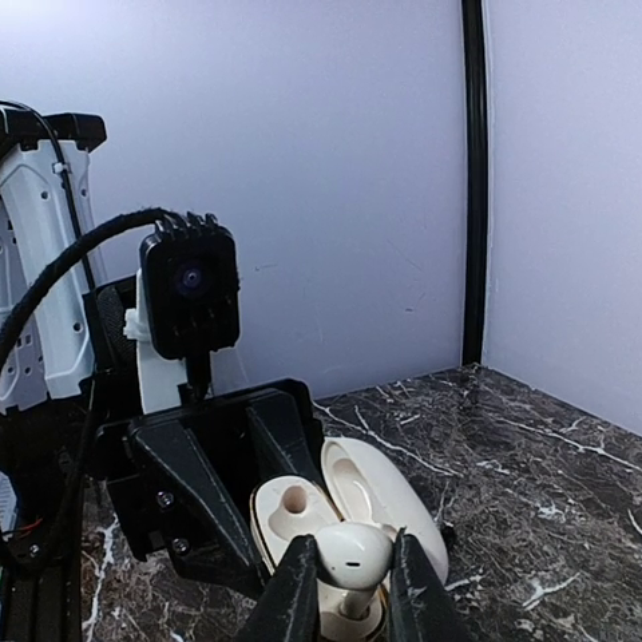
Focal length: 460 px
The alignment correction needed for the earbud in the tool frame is 1 millimeter to the right and 9 millimeters up.
